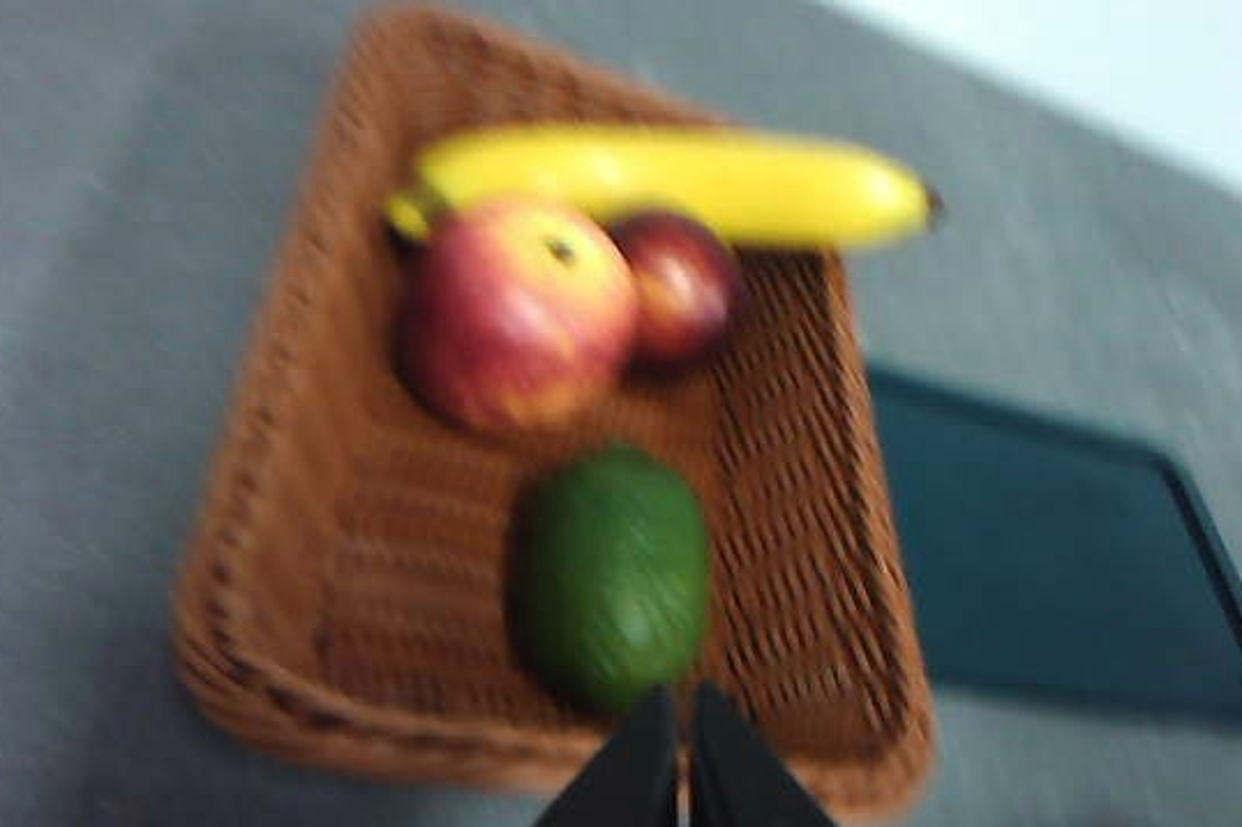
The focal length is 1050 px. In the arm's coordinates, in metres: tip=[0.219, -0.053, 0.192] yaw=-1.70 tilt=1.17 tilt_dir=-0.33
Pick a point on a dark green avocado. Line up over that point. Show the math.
Dark green avocado: pixel (612, 574)
Spot straight below the gripper: below the image
Gap right in the image ≈ 0.029 m
Gap up in the image ≈ 0.107 m
Image right, in the arm's axes = (cos(yaw), sin(yaw)) = (cos(-1.70), sin(-1.70)) = (-0.129, -0.992)
Image up, in the arm's axes = (-sin(yaw), cos(yaw)) = (0.992, -0.129)
Move = gap right · image right + gap up · image up = 0.029 · (-0.129, -0.992) + 0.107 · (0.992, -0.129) = (0.102, -0.043) m
Goal = tip + move = (0.219, -0.053) + (0.102, -0.043) = (0.321, -0.096) m
Length of the move = √(0.102² + (-0.043)²) = 0.111 m
Already lined up (within 0.02 m)? 0.111 ≥ 0.02, so no
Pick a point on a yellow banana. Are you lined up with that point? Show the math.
Yellow banana: pixel (670, 181)
Spot straight below the gripper: below the image
Gap right in the image ≈ 0.035 m
Gap up in the image ≈ 0.273 m
Image right, in the arm's axes = (cos(yaw), sin(yaw)) = (cos(-1.70), sin(-1.70)) = (-0.129, -0.992)
Image up, in the arm's axes = (-sin(yaw), cos(yaw)) = (0.992, -0.129)
Move = gap right · image right + gap up · image up = 0.035 · (-0.129, -0.992) + 0.273 · (0.992, -0.129) = (0.266, -0.070) m
Goal = tip + move = (0.219, -0.053) + (0.266, -0.070) = (0.485, -0.123) m
Length of the move = √(0.266² + (-0.070)²) = 0.275 m
Lined up (within 0.02 m)? 0.275 ≥ 0.02, so no
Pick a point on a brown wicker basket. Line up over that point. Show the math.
Brown wicker basket: pixel (296, 604)
Spot straight below the gripper: below the image
Gap right in the image ≈ -0.044 m
Gap up in the image ≈ 0.098 m
Image right, in the arm's axes = (cos(yaw), sin(yaw)) = (cos(-1.70), sin(-1.70)) = (-0.129, -0.992)
Image up, in the arm's axes = (-sin(yaw), cos(yaw)) = (0.992, -0.129)
Move = gap right · image right + gap up · image up = -0.044 · (-0.129, -0.992) + 0.098 · (0.992, -0.129) = (0.103, 0.031) m
Goal = tip + move = (0.219, -0.053) + (0.103, 0.031) = (0.322, -0.022) m
Length of the move = √(0.103² + 0.031²) = 0.108 m
Already lined up (within 0.02 m)? 0.108 ≥ 0.02, so no
